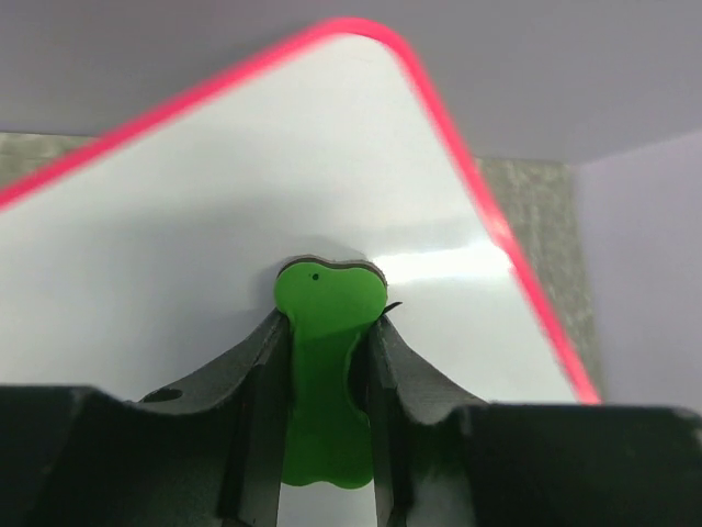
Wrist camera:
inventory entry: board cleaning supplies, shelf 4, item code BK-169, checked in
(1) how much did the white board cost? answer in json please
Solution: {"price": null, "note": "can't tell the price from a photo"}
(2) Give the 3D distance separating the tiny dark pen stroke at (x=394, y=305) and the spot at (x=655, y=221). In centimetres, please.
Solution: ~62.0 cm
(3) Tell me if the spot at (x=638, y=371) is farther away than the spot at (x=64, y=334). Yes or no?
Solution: Yes
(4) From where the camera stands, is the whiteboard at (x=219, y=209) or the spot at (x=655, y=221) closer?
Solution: The whiteboard at (x=219, y=209)
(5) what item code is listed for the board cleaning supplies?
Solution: the item code listed is BK-169.
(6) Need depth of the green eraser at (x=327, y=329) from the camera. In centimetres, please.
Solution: ~13.1 cm
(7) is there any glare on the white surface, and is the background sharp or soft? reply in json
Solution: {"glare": true, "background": "soft"}
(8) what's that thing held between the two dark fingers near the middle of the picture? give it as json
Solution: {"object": "green bone-shaped item, possibly an eraser"}
